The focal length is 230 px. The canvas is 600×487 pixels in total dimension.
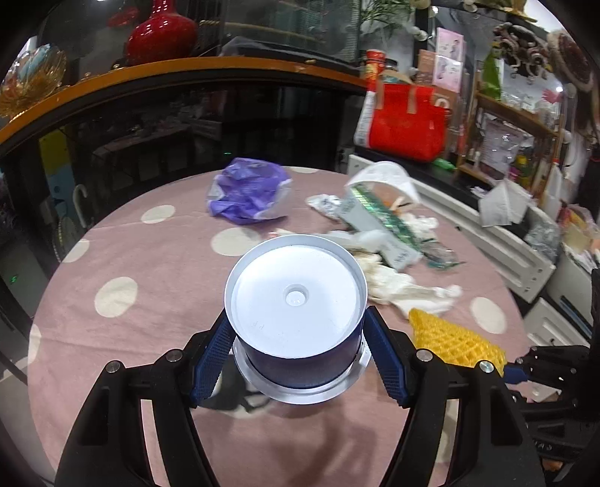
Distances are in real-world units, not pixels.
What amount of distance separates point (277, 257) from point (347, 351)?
54mm

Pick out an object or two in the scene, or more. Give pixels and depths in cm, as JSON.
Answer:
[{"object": "cup", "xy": [296, 314], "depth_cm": 8.8}]

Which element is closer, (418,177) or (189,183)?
(189,183)

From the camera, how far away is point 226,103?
128.0cm

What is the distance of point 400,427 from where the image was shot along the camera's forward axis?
0.449ft

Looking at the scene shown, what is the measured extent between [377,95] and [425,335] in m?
0.768

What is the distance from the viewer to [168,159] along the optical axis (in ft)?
2.957

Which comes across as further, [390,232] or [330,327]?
[390,232]

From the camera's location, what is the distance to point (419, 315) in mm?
160

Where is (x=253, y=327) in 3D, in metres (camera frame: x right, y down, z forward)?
(-0.018, 0.030, 0.085)

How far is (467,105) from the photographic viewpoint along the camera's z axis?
1.990 feet

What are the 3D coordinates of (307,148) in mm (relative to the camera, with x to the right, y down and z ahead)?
(40, -634, 1318)

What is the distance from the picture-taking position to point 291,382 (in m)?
0.104

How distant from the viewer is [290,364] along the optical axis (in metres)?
0.083

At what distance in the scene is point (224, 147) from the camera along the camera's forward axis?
1.181 m

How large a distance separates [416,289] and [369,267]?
61 millimetres

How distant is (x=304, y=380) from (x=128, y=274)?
0.903ft

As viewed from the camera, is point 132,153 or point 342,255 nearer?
point 342,255
